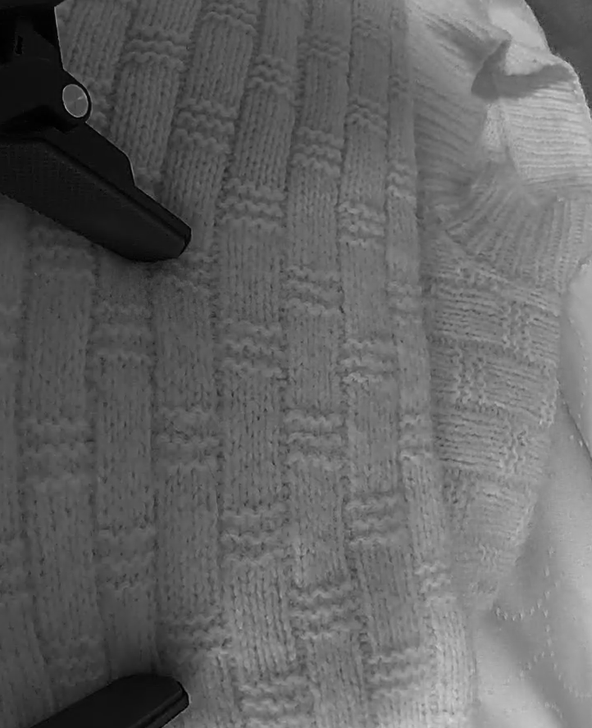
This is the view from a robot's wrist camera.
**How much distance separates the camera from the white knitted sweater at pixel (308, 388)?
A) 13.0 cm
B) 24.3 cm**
A

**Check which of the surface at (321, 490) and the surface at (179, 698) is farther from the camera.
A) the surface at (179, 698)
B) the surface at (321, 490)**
B

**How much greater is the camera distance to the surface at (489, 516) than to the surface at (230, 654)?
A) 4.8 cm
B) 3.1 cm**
A

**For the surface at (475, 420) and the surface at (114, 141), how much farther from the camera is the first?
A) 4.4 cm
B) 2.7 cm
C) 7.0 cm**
A

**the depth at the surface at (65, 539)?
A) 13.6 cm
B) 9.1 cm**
B

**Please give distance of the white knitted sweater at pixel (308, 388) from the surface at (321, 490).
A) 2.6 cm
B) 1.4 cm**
A

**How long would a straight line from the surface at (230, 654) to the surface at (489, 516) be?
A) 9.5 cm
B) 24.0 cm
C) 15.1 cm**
A

